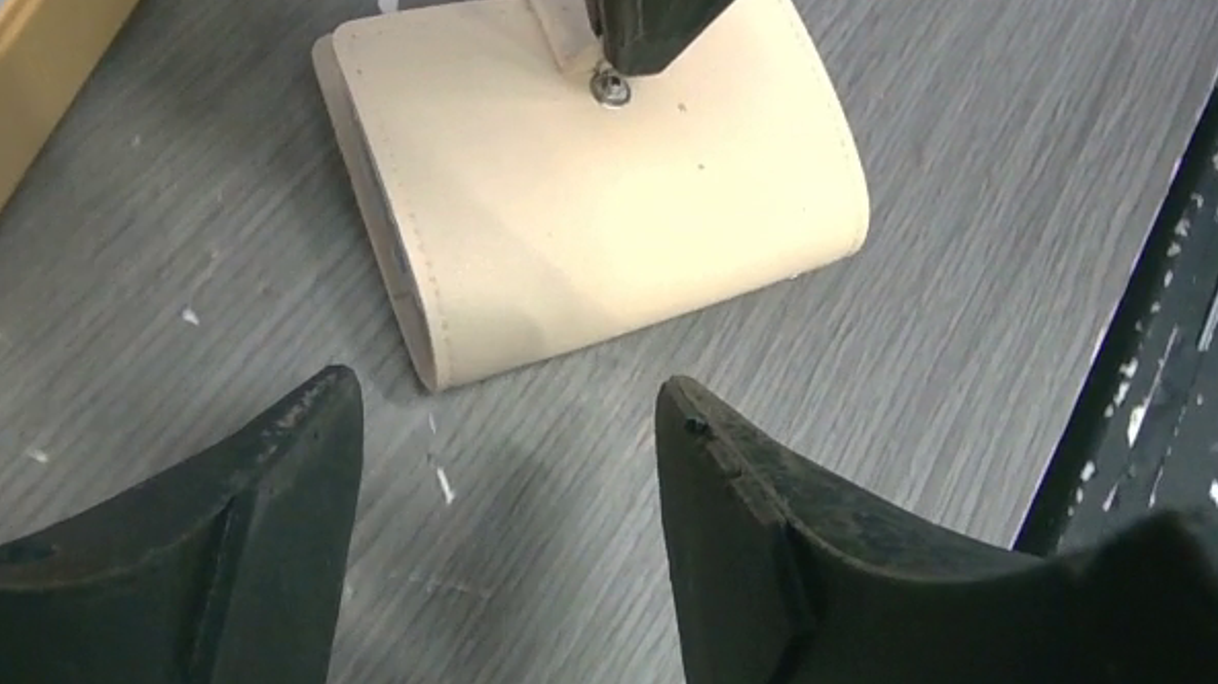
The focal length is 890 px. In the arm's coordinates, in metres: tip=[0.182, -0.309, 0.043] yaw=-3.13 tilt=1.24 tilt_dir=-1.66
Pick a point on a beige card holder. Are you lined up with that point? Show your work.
Beige card holder: pixel (574, 218)
Going straight down, the gripper lands at: (467, 425)
Error right in the picture ≈ 0.014 m
Error up in the picture ≈ 0.036 m
Picture right, in the arm's axes = (cos(yaw), sin(yaw)) = (cos(-3.13), sin(-3.13)) = (-1.000, -0.012)
Picture up, in the arm's axes = (-sin(yaw), cos(yaw)) = (0.012, -1.000)
Move = error right · picture right + error up · picture up = 0.014 · (-1.000, -0.012) + 0.036 · (0.012, -1.000) = (-0.014, -0.036) m
Target = tip + move = (0.182, -0.309) + (-0.014, -0.036) = (0.168, -0.345) m
Distance to move = √((-0.014)² + (-0.036)²) = 0.039 m
Lined up (within 0.02 m)? 0.039 ≥ 0.02, so no
